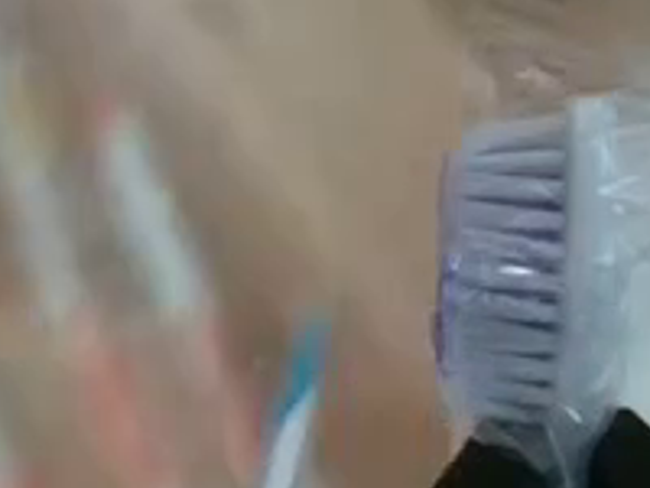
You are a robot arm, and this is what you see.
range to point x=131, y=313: 10.9 inches
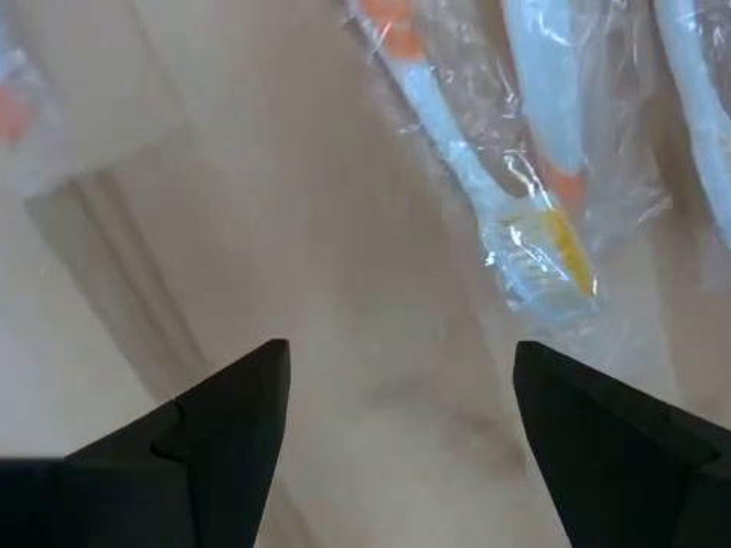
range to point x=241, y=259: 4.5 inches
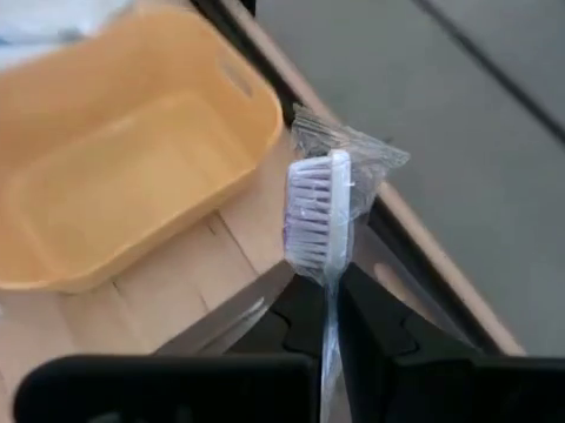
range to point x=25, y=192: 11.7 inches
